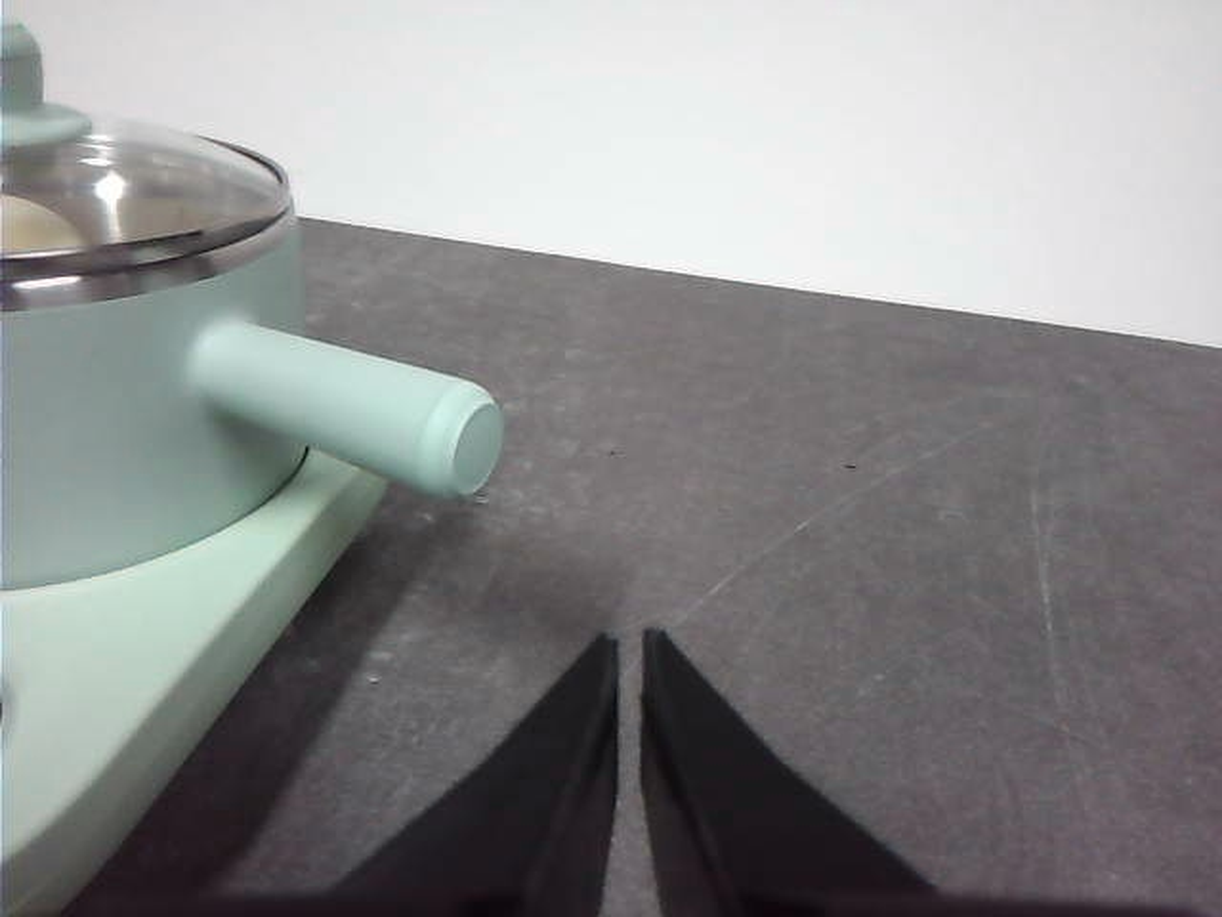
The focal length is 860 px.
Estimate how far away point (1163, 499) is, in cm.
46.4
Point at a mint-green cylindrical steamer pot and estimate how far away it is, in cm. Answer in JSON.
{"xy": [167, 390], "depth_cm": 23.5}
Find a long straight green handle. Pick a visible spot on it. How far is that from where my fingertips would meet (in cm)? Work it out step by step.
Where the fingertips would meet: at (633, 662), depth ≈ 12.3 cm
Long straight green handle: at (413, 425), depth ≈ 21.5 cm
Forward = object depth - fingertip depth = 21.5 - 12.3 = 9.2 cm
Right of the fingertips ≈ -5.4 cm
Down from the fingertips ≈ -3.7 cm
Total distance = √(forward² + right² + down²) = √(9.2² + (-5.4)² + (-3.7)²) = 11.3 cm
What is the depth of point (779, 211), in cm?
69.1
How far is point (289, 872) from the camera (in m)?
0.23
